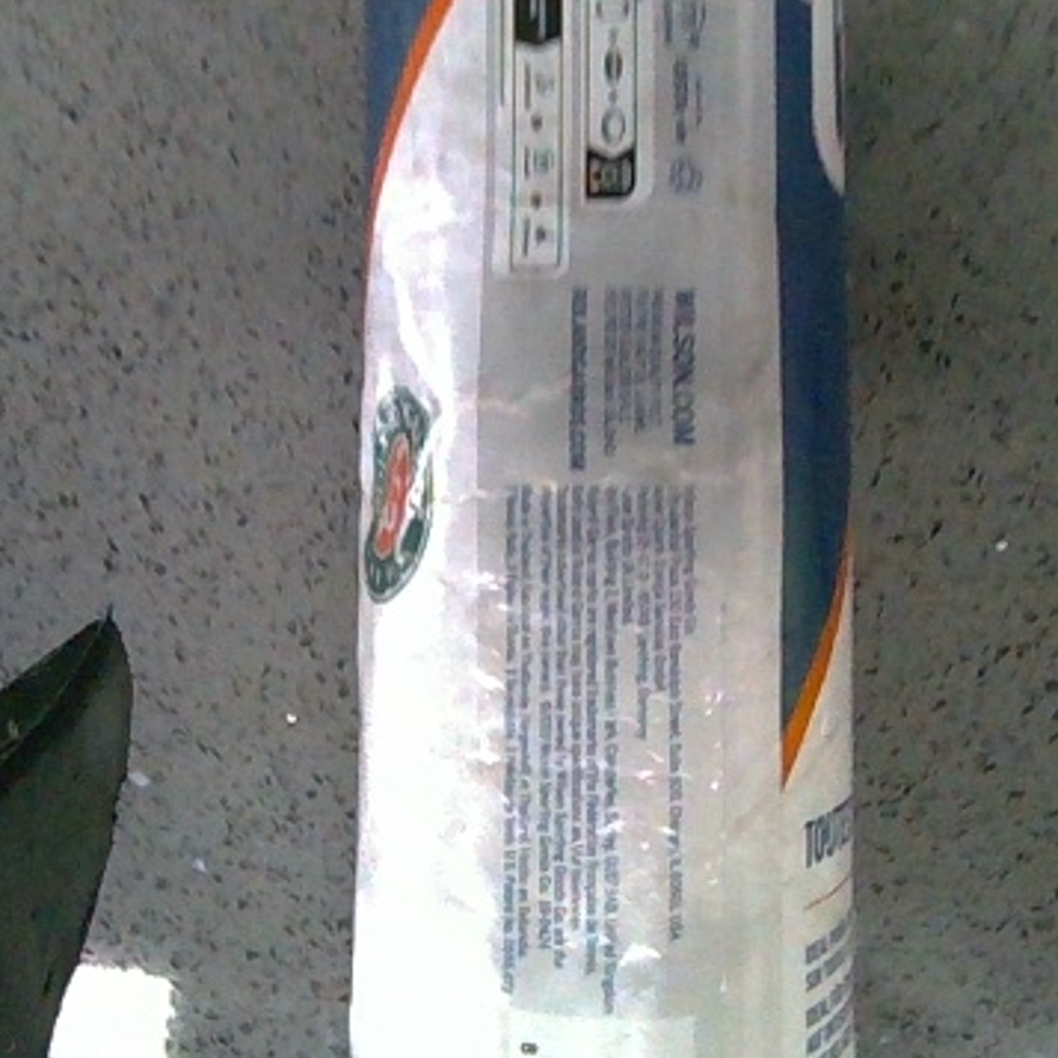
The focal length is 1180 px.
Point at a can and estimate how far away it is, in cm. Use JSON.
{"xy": [591, 478], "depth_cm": 15.0}
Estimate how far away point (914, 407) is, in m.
0.21
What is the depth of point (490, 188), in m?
0.15
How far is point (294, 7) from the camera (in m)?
0.24
